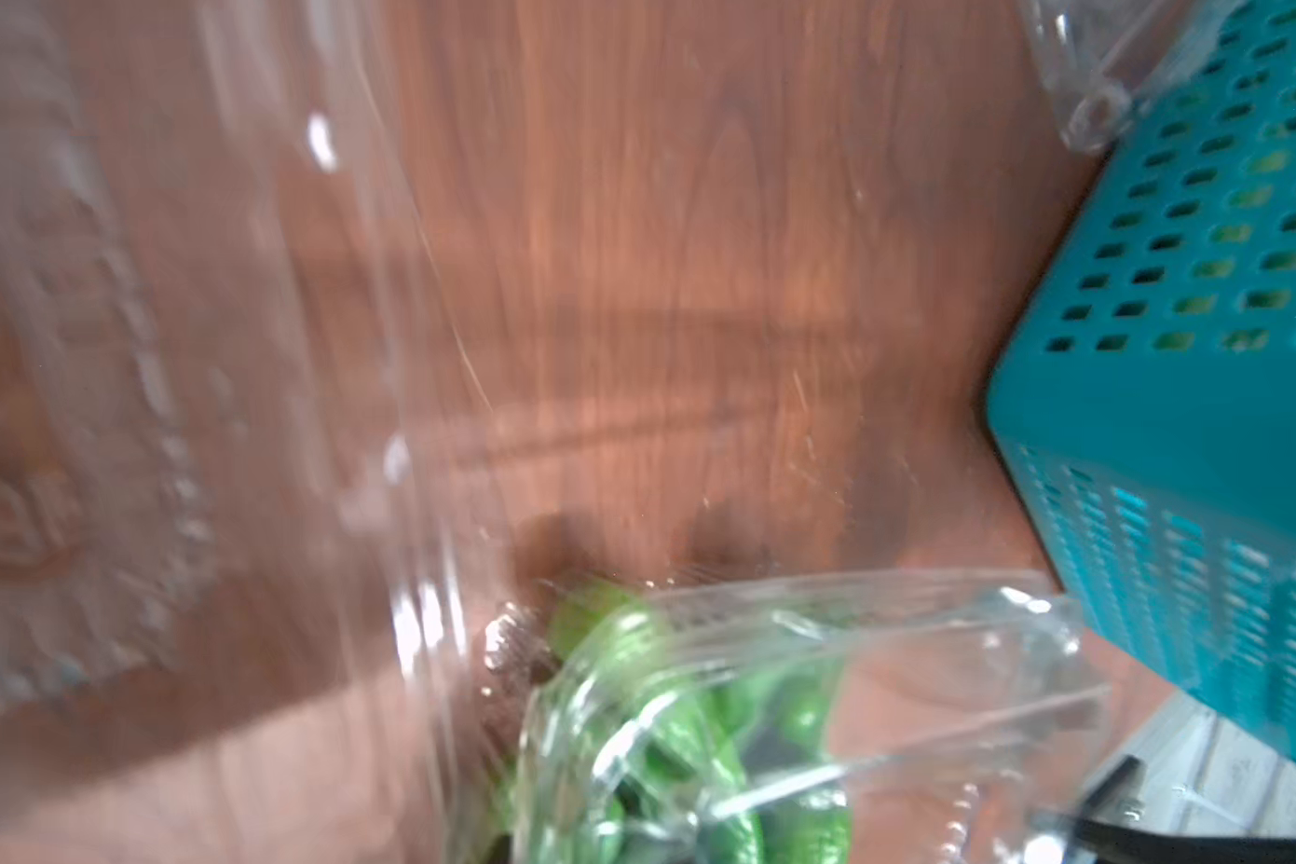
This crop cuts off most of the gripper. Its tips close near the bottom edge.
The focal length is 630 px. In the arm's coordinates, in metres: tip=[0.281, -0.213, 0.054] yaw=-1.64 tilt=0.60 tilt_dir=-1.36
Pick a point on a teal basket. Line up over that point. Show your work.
Teal basket: at (1261, 404)
Going straight down, the gripper lands at: (489, 699)
Offset right in the image ~ 0.166 m
Offset up in the image ~ 0.050 m
Image right, in the arm's axes = (cos(yaw), sin(yaw)) = (cos(-1.64), sin(-1.64)) = (-0.069, -0.998)
Image up, in the arm's axes = (-sin(yaw), cos(yaw)) = (0.998, -0.069)
Move = offset right * image right + offset up * image up = 0.166 * (-0.069, -0.998) + 0.050 * (0.998, -0.069) = (0.038, -0.169) m
New position = tip + move = (0.281, -0.213) + (0.038, -0.169) = (0.319, -0.382) m
Length of the move = sqrt(0.038**2 + (-0.169)**2) = 0.173 m
Lined up before the move (within 0.02 m)? 0.173 >= 0.02, so no
